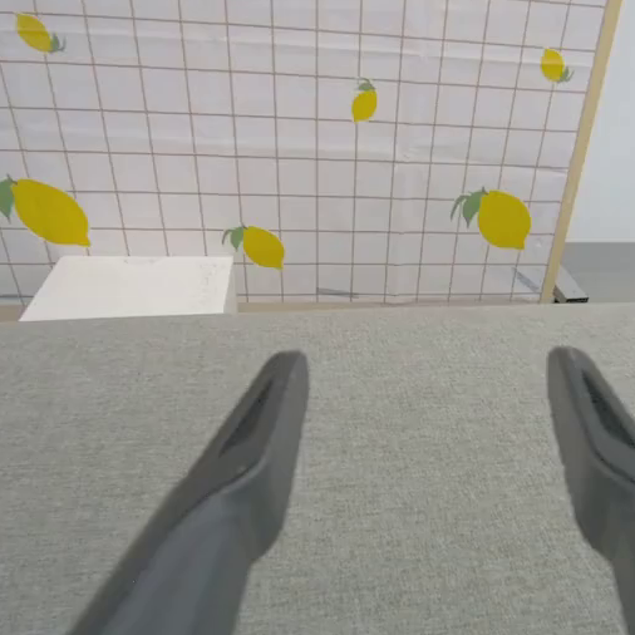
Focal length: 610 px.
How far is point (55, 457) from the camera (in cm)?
23.0
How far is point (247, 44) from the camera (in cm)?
68.2
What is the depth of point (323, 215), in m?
0.810
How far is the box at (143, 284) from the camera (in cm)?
71.2
